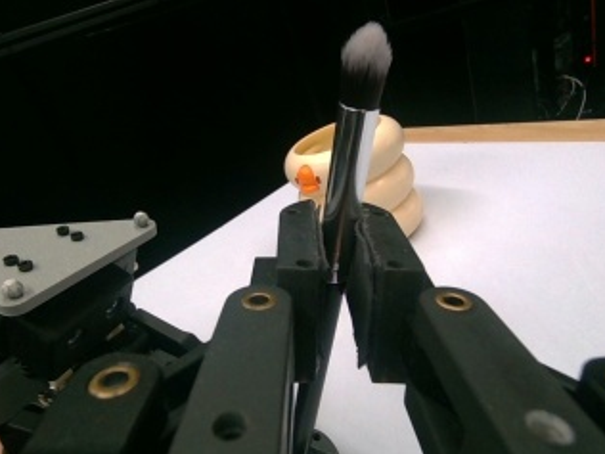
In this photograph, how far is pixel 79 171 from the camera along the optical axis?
83.8 cm

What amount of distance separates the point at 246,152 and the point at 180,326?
2.512ft

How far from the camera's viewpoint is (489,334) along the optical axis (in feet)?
0.21

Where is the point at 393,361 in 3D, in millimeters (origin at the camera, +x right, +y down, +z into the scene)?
(18, 27, 84)

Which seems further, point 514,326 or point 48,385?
point 514,326

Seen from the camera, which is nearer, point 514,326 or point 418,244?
point 514,326

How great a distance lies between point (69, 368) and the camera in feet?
0.52

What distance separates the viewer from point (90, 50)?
0.82m

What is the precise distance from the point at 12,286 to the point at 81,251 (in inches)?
0.96

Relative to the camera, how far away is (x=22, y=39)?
759 mm

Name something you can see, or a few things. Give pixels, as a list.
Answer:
- makeup brush [353, 142]

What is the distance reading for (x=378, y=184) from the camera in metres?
0.32

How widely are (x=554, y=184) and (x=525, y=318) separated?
160 millimetres

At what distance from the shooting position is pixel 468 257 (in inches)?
11.97

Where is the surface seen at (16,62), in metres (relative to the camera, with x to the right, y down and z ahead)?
(-0.525, -0.303, 0.755)

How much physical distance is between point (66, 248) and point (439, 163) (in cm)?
40.1

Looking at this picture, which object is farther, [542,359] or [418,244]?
[418,244]

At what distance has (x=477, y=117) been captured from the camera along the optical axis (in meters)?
1.37
